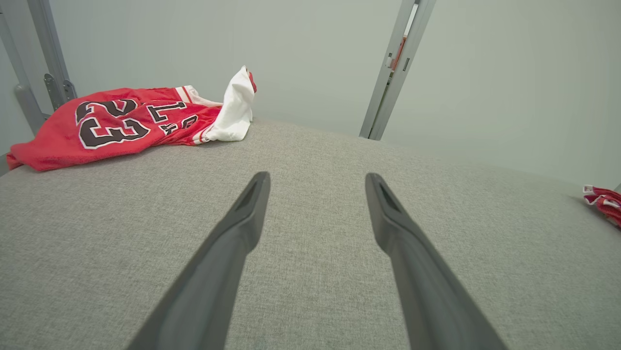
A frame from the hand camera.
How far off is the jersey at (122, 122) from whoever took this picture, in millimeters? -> Looks like 297 mm.
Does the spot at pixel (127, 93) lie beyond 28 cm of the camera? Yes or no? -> yes
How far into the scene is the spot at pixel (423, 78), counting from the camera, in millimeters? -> 680 mm.
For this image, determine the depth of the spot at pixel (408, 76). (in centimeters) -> 68.0 cm from the camera.
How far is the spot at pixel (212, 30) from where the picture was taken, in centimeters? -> 64.4 cm, roughly.
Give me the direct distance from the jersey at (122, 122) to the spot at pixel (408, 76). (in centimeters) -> They're about 68.1 cm apart.
